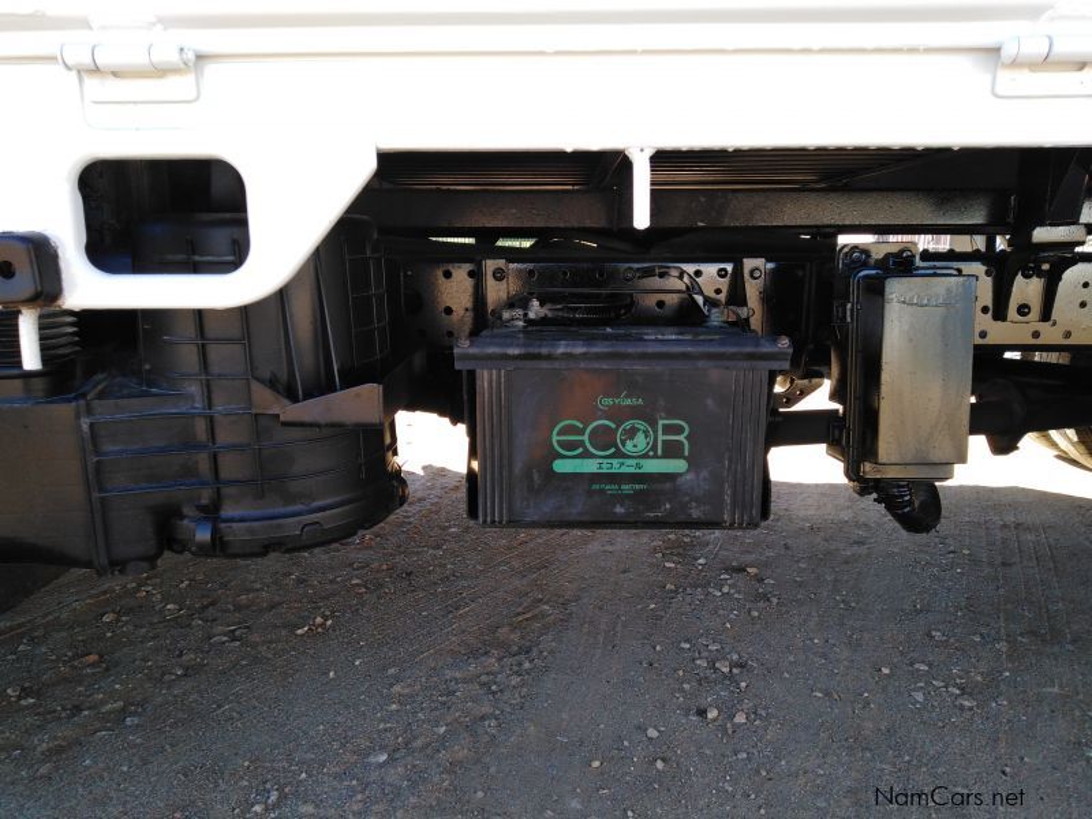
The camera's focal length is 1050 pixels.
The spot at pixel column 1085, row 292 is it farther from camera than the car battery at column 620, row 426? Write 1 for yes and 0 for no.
1
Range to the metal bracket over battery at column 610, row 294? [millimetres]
1273 millimetres.
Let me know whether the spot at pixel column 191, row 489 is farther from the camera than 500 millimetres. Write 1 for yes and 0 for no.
1
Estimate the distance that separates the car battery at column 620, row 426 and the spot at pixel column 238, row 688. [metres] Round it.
0.62 metres.
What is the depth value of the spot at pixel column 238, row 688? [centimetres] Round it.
130 centimetres.
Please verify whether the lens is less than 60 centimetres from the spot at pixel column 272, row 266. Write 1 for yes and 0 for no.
0
